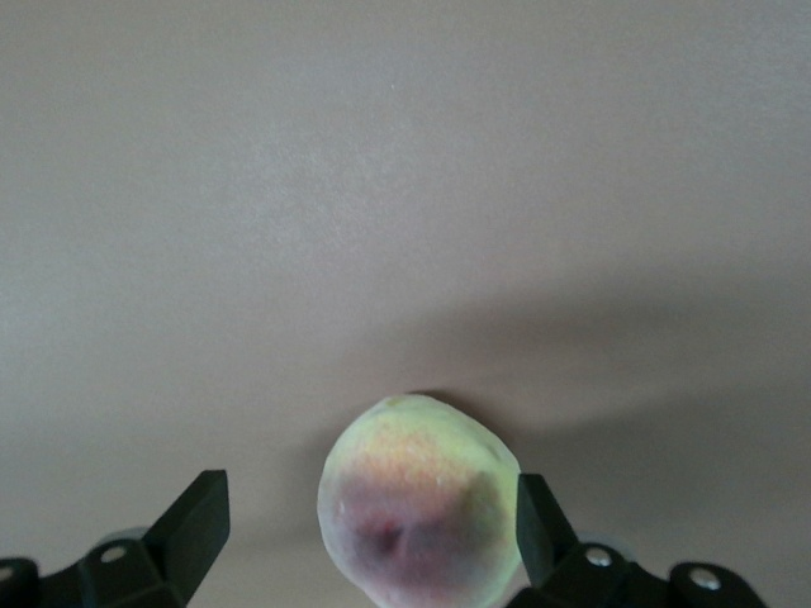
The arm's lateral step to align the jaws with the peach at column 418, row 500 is 0.6 inches right.
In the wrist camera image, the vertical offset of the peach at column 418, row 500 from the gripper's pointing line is 0.1 inches down.
